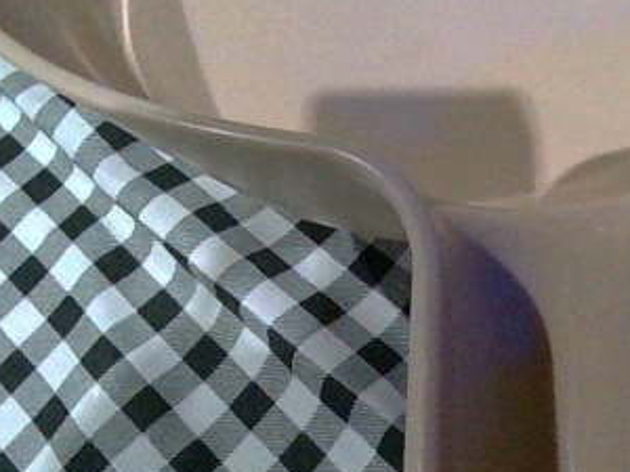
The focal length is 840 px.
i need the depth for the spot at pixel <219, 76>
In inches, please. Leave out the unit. 7.6
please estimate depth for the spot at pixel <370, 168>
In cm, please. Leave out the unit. 9.3
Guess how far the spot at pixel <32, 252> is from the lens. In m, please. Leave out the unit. 0.258
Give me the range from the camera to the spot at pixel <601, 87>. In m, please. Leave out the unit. 0.169
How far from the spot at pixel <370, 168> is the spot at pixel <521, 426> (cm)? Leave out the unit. 3.3
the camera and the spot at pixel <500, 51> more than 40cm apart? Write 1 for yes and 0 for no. 0
